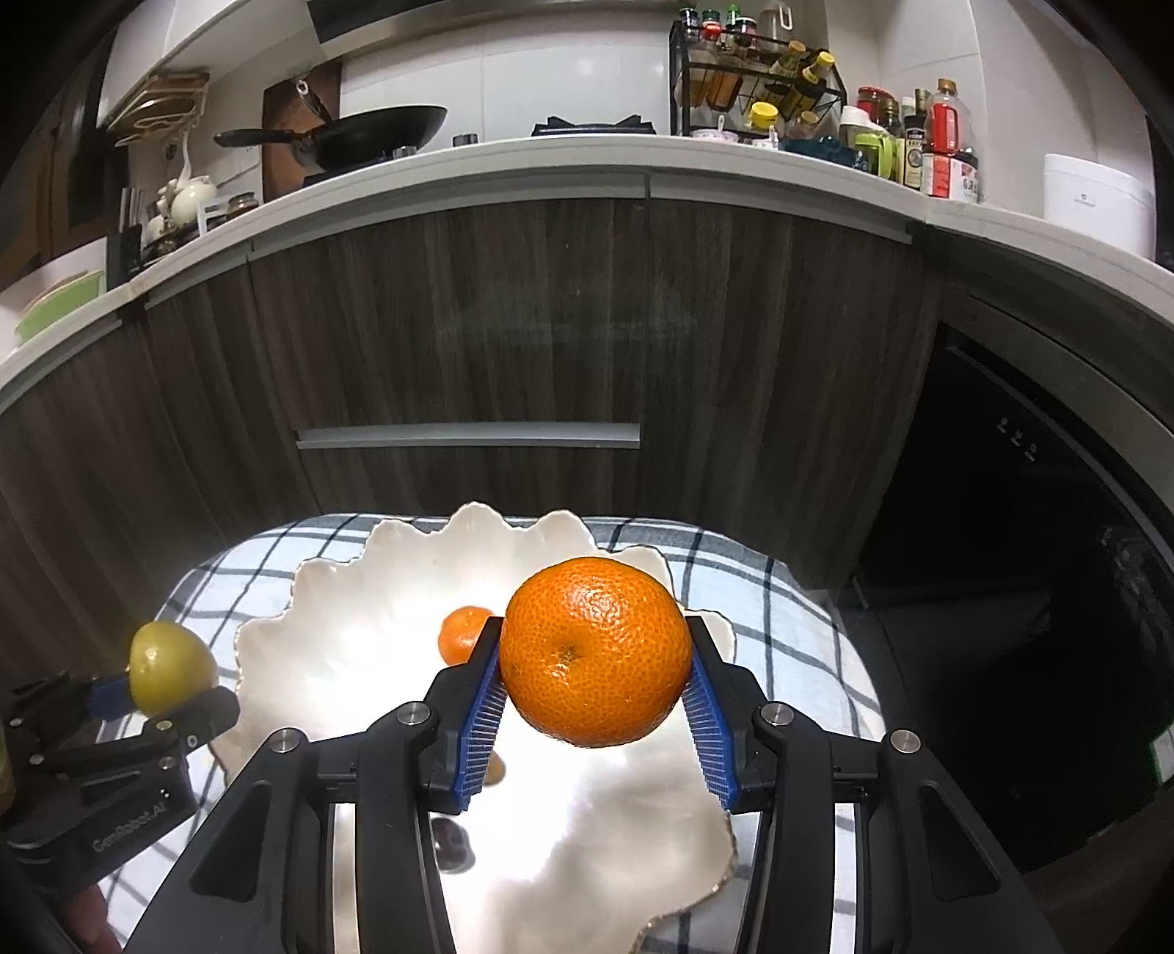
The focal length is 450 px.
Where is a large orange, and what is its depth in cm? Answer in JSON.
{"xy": [596, 647], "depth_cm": 8.9}
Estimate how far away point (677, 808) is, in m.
0.175
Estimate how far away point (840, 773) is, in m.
0.061
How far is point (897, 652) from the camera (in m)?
0.551
